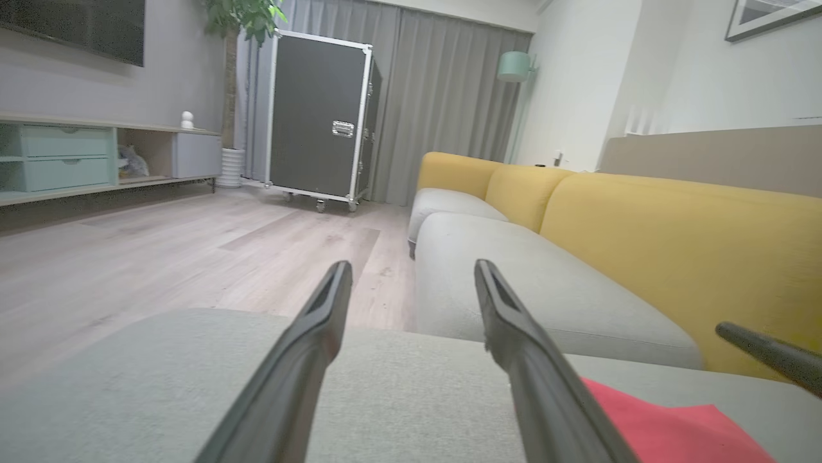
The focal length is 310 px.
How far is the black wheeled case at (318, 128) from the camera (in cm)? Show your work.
Actual size ≈ 116.9 cm
Edge pixels: (309, 196), (331, 38)
Size in the image = √((331 - 309)² + (196 - 38)²) = 160 px
Depth = focal length · actual size / size in the image = 310 · 116.9 / 160 = 226.5 cm
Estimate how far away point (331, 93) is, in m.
2.336
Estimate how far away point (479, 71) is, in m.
3.330
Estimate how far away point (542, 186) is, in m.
1.671
